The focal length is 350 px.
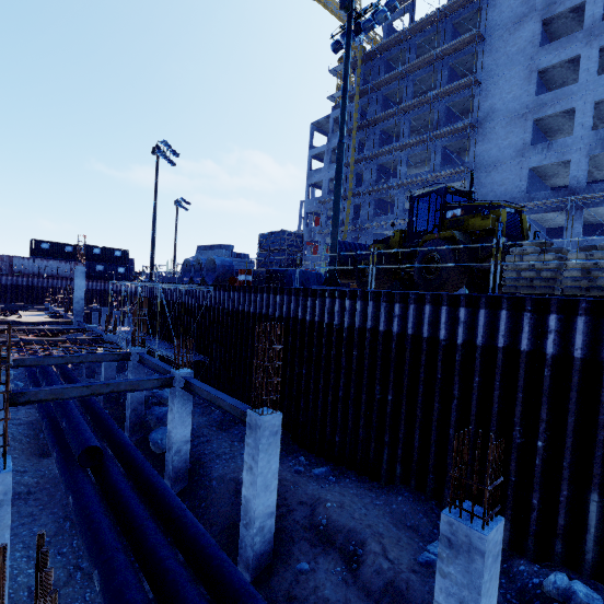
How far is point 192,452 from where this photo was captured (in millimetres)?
14070

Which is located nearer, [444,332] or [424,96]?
[444,332]

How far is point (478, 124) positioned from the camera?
32.5 meters

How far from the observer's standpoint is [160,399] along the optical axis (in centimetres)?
1908

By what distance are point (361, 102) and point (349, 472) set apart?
44262 millimetres

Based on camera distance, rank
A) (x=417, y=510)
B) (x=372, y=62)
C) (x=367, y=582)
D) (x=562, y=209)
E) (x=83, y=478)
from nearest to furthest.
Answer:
(x=367, y=582) < (x=417, y=510) < (x=83, y=478) < (x=562, y=209) < (x=372, y=62)

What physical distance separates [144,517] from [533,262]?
11.2m

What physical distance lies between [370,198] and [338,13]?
39717 millimetres

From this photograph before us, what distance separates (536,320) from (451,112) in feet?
121

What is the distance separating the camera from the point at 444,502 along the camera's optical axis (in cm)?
917

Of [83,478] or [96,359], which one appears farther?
[96,359]

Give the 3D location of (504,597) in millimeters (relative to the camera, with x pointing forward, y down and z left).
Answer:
(6714, 5885, -4039)

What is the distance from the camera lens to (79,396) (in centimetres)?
1028

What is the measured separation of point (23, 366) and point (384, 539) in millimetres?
13916

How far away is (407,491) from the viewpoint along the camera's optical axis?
9810mm

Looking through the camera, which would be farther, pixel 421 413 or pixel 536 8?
pixel 536 8

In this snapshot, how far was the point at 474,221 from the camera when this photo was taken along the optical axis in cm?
1154

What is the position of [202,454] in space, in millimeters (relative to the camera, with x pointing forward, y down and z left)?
(13715, 6018, 3878)

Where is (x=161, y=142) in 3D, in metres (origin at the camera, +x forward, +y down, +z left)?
(28.50, -12.64, 11.16)

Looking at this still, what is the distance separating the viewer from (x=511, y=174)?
30.2m

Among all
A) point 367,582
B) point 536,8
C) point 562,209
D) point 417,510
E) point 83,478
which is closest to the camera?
point 367,582

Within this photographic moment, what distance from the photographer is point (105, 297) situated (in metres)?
50.3

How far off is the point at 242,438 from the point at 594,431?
12.1m
